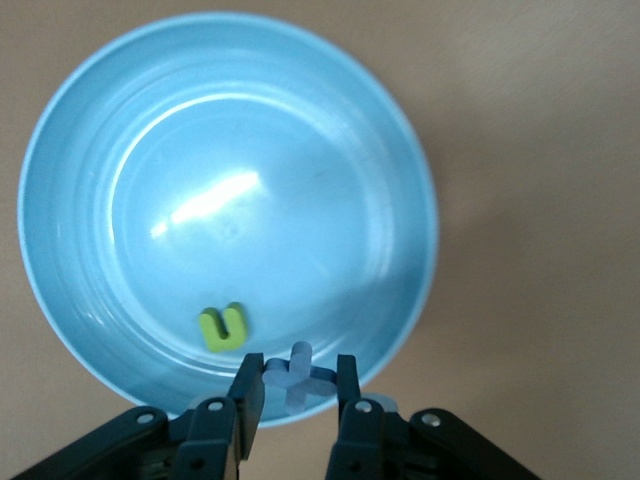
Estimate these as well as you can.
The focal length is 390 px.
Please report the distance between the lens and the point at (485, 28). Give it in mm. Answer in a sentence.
The image puts the point at (485, 28) at a depth of 188 millimetres.

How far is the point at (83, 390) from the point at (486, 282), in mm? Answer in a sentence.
The actual distance between the point at (83, 390) and the point at (486, 282) is close to 240 millimetres.

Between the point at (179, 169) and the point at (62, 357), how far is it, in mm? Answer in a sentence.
The 3D distance between the point at (62, 357) and the point at (179, 169) comes to 133 millimetres.

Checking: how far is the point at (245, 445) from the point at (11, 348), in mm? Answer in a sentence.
A straight line from the point at (245, 445) to the point at (11, 348) would be 183 millimetres long.

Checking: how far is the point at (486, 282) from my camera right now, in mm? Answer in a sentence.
The point at (486, 282) has a depth from the camera of 210 millimetres.

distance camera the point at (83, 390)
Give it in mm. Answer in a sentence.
The distance between the camera and the point at (83, 390) comes out to 227 millimetres.

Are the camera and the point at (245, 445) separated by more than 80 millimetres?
yes

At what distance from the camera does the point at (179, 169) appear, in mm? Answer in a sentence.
Seen from the camera, the point at (179, 169) lies at a depth of 198 millimetres.

